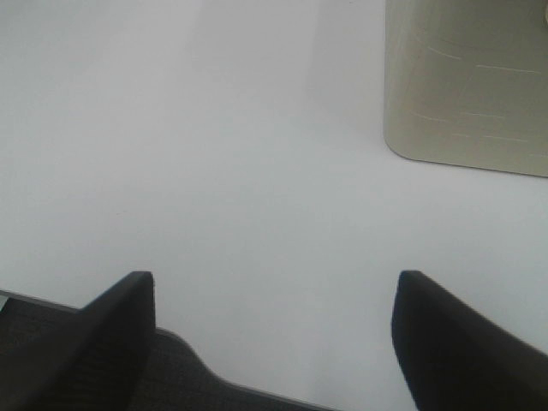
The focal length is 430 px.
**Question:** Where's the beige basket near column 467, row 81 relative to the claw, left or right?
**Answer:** right

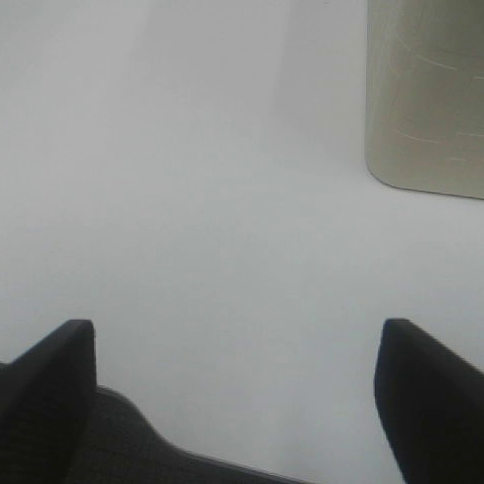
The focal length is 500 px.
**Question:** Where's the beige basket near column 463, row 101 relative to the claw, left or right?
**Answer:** right

